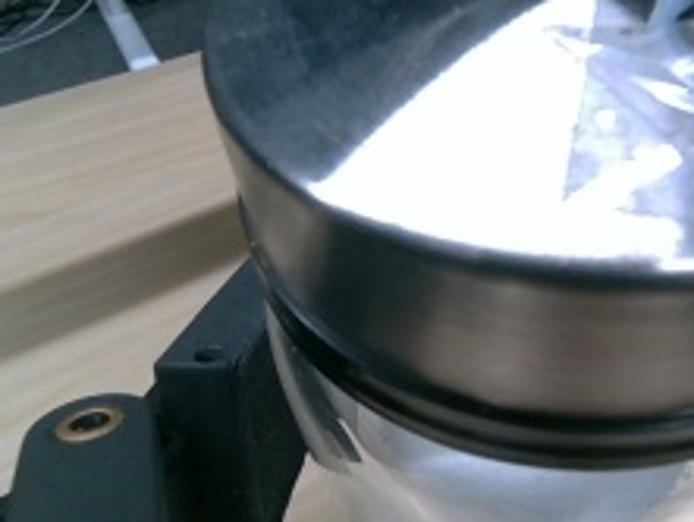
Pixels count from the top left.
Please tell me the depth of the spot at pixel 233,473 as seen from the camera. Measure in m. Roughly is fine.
0.08 m
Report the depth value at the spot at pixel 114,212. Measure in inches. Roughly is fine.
14 in
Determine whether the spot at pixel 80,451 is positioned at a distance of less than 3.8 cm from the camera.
no
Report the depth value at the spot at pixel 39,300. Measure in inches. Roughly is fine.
13 in
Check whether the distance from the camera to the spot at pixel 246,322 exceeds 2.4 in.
yes
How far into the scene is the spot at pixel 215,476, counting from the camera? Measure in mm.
79 mm
